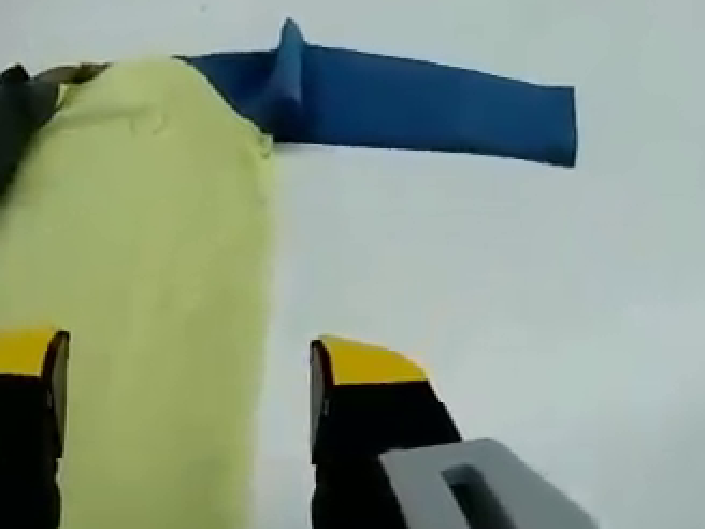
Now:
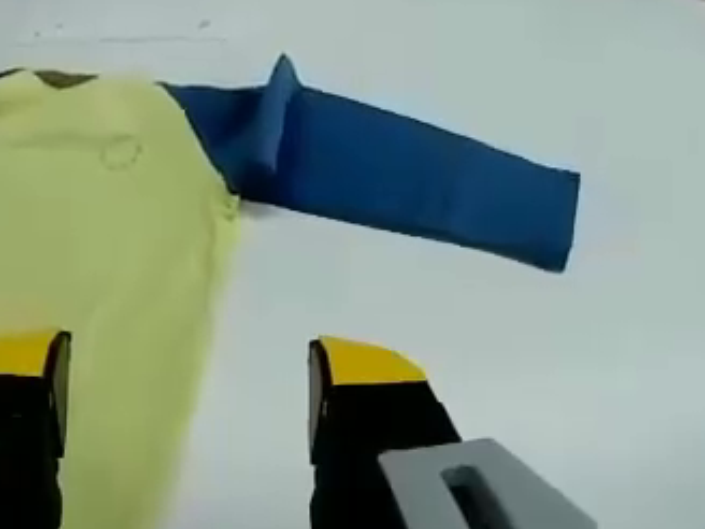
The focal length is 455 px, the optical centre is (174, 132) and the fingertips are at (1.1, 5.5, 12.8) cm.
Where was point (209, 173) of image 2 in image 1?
[239, 122]
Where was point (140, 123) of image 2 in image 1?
[164, 93]
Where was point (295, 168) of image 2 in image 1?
[319, 109]
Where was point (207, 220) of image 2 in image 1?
[245, 161]
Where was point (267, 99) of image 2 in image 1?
[282, 55]
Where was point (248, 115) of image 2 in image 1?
[266, 70]
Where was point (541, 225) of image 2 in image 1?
[546, 131]
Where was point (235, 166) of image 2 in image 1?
[263, 113]
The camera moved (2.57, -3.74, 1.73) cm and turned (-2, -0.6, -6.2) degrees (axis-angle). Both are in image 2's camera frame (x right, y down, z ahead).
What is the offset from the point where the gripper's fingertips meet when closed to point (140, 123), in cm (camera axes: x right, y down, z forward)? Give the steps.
Match in image 1: (164, 93)
Lens distortion: small
Corrected for the turn = (164, 93) rotated by (2, 0.6, 6.2) degrees = (174, 76)
Parallax in y = 76 - 123 = -47 px
Pixels from centre = 76 - 132 = -56 px
Depth = (focal length × move down - pixels from centre × move ahead) / parallax = (455 × (-3.74) - (-56) × 1.73) / (-47) = (-1701.7 - (-96.88)) / (-47) = -1604.82 / (-47) = 34.1 cm
Right of the camera = (x - centre x) × depth / focal length = (140 - 174) × 34.1 / 455 = -2.5 cm
Down from the camera = (y - centre y) × depth / focal length = (123 - 132) × 34.1 / 455 = -0.7 cm
From the fingertips = (right, down, depth) - fingertips = (-2.5, -0.7, 34.1) - (1.1, 5.5, 12.8) = (-3.6, -6.2, 21.3) cm
Between the fingers? no
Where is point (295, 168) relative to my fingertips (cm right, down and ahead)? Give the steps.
Match in image 1: (319, 109)
Lens distortion: small
Corrected for the turn = (319, 109) rotated by (2, 0.6, 6.2) degrees = (327, 109)
Parallax in y = 109 - 168 = -59 px
Pixels from centre = 109 - 132 = -23 px
Depth = (focal length × move down - pixels from centre × move ahead) / parallax = (455 × (-3.74) - (-23) × 1.73) / (-59) = (-1701.7 - (-39.79)) / (-59) = -1661.91 / (-59) = 28.2 cm
Right of the camera ≈ 7.7 cm
Down from the camera ≈ 2.3 cm
From the fingertips = (right, down, depth) - fingertips = (7.7, 2.3, 28.2) - (1.1, 5.5, 12.8) = (6.6, -3.2, 15.4) cm
Between the fingers? no
